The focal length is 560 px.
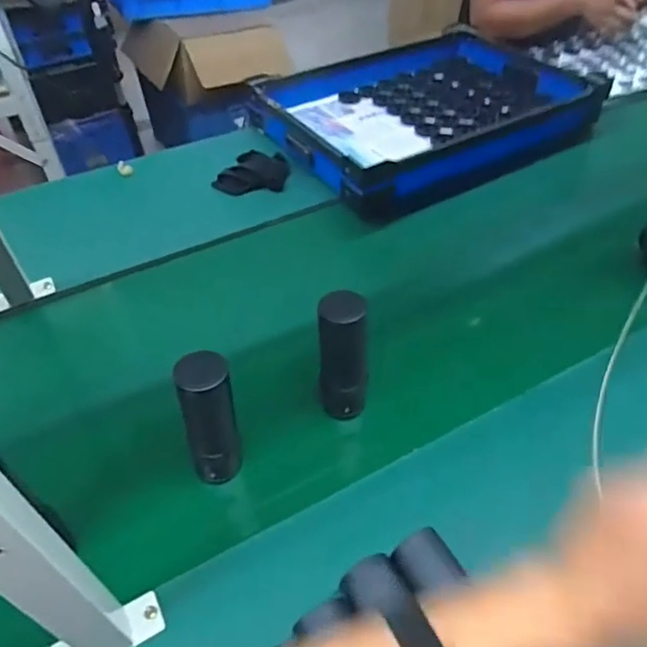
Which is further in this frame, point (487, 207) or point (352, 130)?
point (352, 130)

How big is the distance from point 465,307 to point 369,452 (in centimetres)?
30.9

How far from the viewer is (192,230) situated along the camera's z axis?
1017 mm

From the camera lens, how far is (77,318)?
0.926m

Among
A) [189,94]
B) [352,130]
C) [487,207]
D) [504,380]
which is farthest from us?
[189,94]

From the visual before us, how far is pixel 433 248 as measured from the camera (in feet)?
3.259

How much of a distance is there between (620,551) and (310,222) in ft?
2.685

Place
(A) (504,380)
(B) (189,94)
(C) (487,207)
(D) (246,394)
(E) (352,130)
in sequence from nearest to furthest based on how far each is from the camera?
(D) (246,394) → (A) (504,380) → (C) (487,207) → (E) (352,130) → (B) (189,94)

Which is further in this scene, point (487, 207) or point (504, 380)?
point (487, 207)

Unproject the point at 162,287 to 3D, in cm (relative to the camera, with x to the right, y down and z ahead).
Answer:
(-28.9, -6.4, 100.6)

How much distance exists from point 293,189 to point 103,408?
1.704ft

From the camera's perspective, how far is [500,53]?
140.0 cm

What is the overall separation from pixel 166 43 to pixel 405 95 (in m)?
1.569

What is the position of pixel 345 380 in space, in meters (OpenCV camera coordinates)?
(0.026, 0.066, 0.655)

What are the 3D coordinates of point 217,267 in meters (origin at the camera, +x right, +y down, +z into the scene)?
(-0.198, -0.104, 1.041)

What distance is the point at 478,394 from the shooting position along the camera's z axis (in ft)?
3.099

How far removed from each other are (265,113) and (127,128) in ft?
3.863

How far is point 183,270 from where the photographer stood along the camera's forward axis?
3.338 feet

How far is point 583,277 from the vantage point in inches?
33.60

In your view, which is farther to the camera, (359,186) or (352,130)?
(352,130)

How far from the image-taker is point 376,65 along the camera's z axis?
1403mm

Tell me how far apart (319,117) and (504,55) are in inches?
20.32

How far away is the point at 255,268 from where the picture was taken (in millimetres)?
1064
